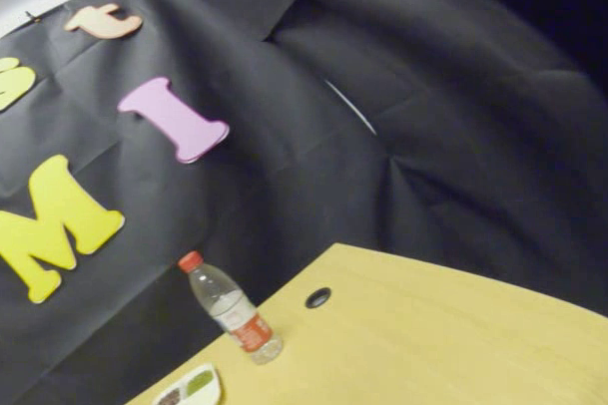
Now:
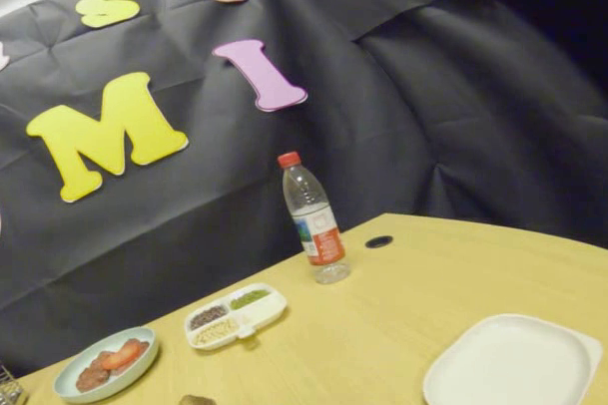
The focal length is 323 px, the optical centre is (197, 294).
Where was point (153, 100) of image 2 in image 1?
[78, 183]
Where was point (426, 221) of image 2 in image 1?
[366, 260]
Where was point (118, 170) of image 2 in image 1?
[70, 264]
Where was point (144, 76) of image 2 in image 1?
[61, 159]
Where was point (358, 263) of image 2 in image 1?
[291, 335]
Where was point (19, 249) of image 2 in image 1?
[13, 350]
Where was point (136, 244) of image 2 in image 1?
[108, 328]
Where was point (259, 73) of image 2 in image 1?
[170, 118]
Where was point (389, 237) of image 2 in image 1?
[328, 290]
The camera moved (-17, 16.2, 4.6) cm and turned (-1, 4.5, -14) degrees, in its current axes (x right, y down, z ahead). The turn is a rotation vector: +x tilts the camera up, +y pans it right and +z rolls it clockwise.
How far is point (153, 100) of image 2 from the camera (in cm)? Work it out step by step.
Same point in image 1: (78, 183)
Lens distortion: too large to triangulate
Depth by eye ≈ 69.3 cm
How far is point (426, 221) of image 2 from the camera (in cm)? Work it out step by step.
Same point in image 1: (366, 260)
Lens distortion: too large to triangulate
Depth by eye ≈ 52.4 cm
